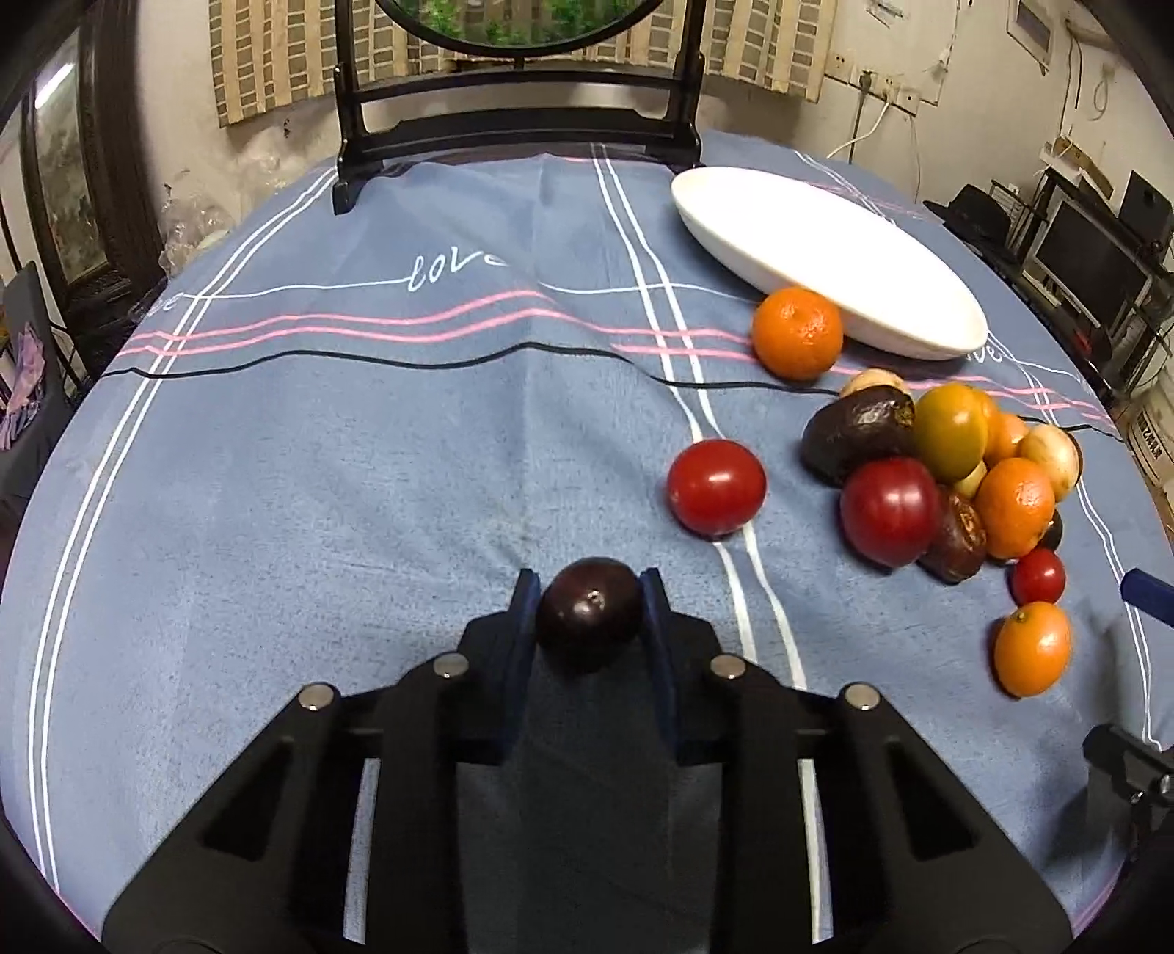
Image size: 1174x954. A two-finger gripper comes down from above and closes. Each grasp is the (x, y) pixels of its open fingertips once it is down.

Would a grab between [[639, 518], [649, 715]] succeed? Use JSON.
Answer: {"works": false, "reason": "misses"}

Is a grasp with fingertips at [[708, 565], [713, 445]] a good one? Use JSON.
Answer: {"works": true}

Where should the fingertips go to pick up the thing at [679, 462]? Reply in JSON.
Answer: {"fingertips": [[704, 431], [721, 583]]}

